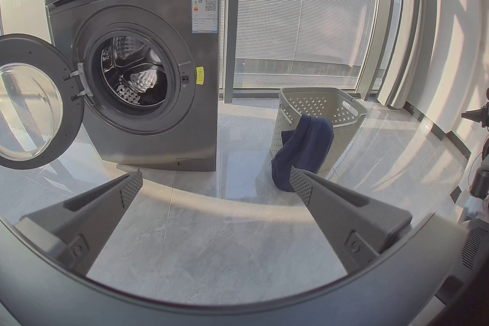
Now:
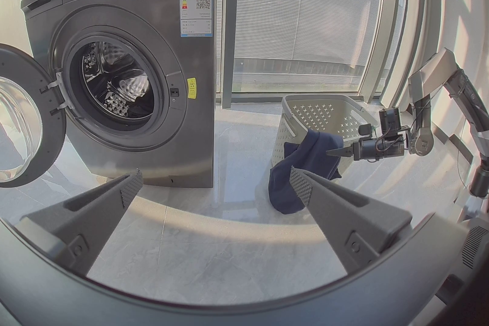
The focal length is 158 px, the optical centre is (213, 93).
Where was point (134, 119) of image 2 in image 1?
[146, 106]
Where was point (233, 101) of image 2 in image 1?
[234, 96]
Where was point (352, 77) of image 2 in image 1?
[351, 78]
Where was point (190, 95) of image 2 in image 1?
[198, 82]
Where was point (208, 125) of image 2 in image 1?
[212, 108]
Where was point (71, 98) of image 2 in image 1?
[91, 86]
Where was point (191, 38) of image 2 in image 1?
[201, 34]
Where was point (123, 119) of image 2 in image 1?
[136, 106]
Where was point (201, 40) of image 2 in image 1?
[208, 36]
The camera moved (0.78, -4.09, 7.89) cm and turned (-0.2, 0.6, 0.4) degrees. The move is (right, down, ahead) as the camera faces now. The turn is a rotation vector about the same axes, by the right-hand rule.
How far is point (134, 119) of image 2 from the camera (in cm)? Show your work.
In image 1: (146, 106)
Lens distortion: too large to triangulate
Depth ≈ 51.6 cm
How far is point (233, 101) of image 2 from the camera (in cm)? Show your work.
In image 1: (234, 96)
Lens distortion: small
With the camera's turn undone = (234, 96) rotated by (0.2, -0.6, -0.4) degrees = (232, 95)
Shift in y = 95 - 101 = -6 px, too small to triangulate
Depth ≈ 122.5 cm
